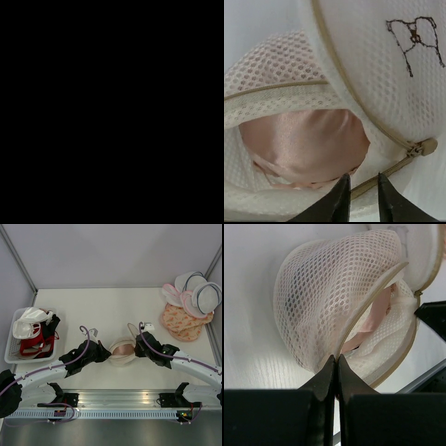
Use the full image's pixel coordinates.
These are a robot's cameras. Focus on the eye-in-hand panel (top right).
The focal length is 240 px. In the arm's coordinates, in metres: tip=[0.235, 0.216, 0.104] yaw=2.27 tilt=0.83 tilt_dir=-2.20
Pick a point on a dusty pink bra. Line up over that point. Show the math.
Dusty pink bra: at (303, 148)
Where the gripper would land: (365, 177)
Offset right in the image ~ -0.047 m
Offset up in the image ~ 0.017 m
Image right, in the arm's axes = (cos(yaw), sin(yaw)) = (cos(2.27), sin(2.27)) = (-0.644, 0.765)
Image up, in the arm's axes = (-sin(yaw), cos(yaw)) = (-0.765, -0.644)
Move = offset right * image right + offset up * image up = -0.047 * (-0.644, 0.765) + 0.017 * (-0.765, -0.644) = (0.017, -0.047) m
Goal = tip + move = (0.235, 0.216) + (0.017, -0.047) = (0.252, 0.169) m
Distance to move = sqrt(0.017**2 + (-0.047)**2) = 0.050 m
Lined up before moving (within 0.02 m)? 0.050 >= 0.02, so no
